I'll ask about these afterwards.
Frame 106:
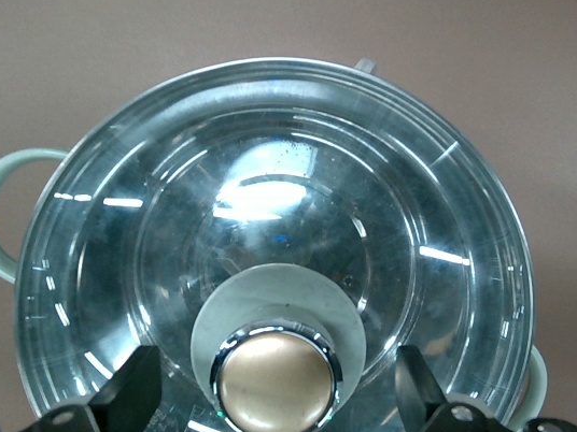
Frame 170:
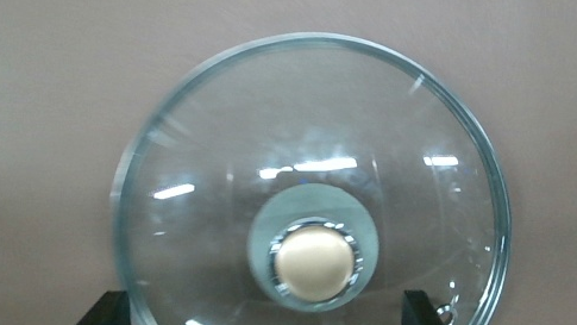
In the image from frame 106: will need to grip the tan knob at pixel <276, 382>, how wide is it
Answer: about 0.038 m
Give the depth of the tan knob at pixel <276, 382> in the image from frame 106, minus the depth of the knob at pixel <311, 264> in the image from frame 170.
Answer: -0.084 m
